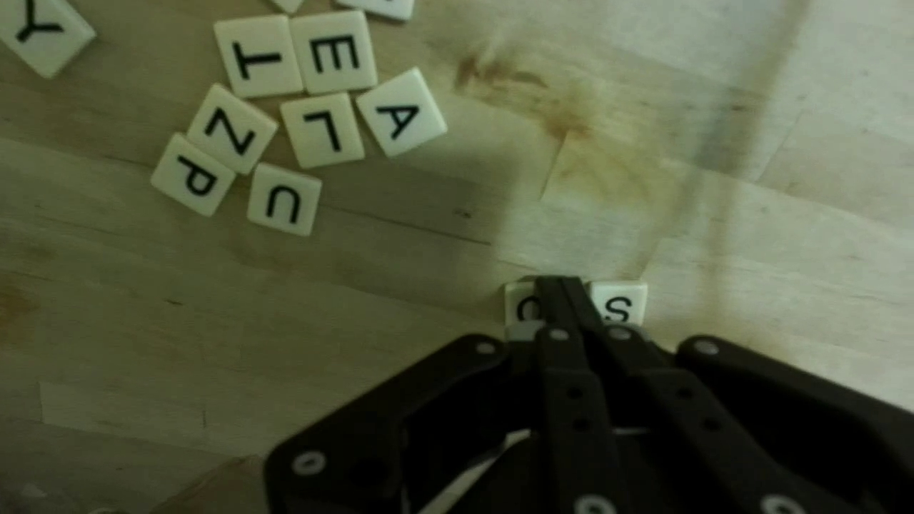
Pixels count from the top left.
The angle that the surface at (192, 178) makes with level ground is 0 deg.
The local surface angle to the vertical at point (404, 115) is 90 deg.
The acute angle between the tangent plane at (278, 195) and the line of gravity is 89 deg.
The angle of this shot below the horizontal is 60 deg.
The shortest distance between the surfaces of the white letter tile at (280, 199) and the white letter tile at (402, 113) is 2.2 cm.
